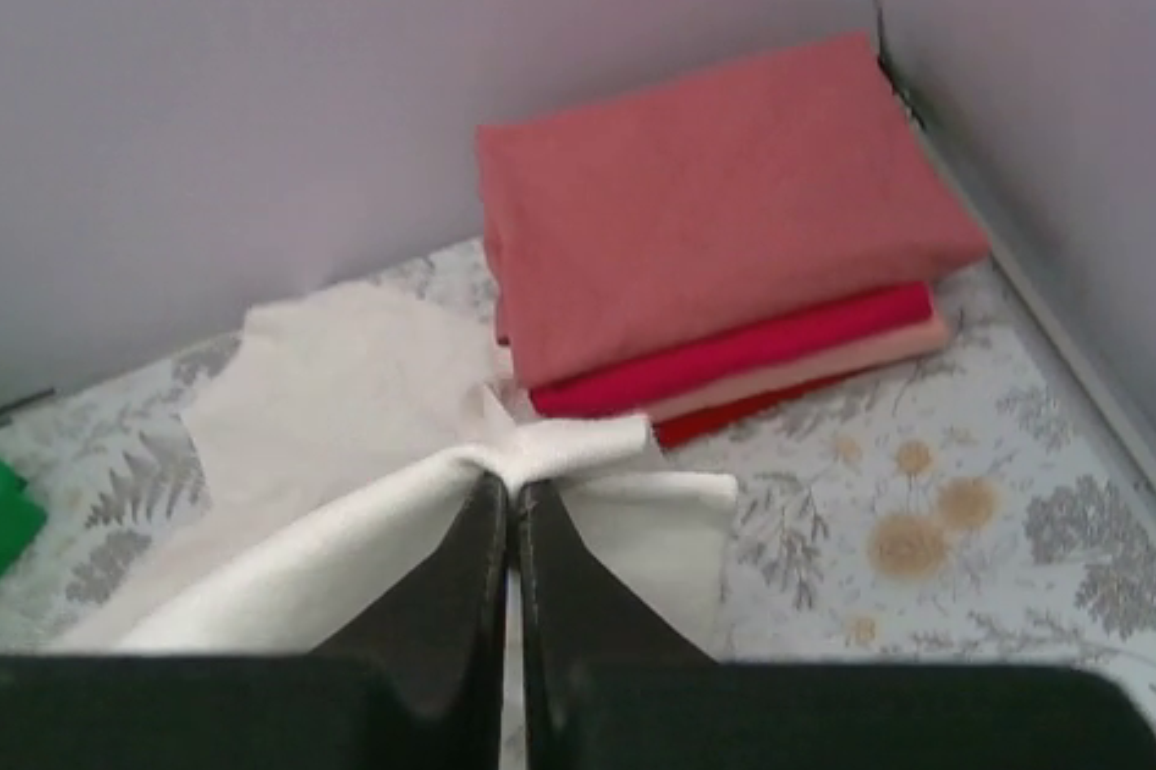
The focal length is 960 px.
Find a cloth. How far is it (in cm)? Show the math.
Position in the image: (749, 189)
Edges: (490, 263), (917, 146)
Size in pixels = sqrt((917 - 490)^2 + (263 - 146)^2) = 443 px
Real size: about 27.1 cm
Distance from the camera = focal length * real size / size in pixels = 960 * 27.1 / 443 = 58.7 cm
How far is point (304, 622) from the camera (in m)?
0.17
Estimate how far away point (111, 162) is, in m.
0.70
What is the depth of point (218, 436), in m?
0.75
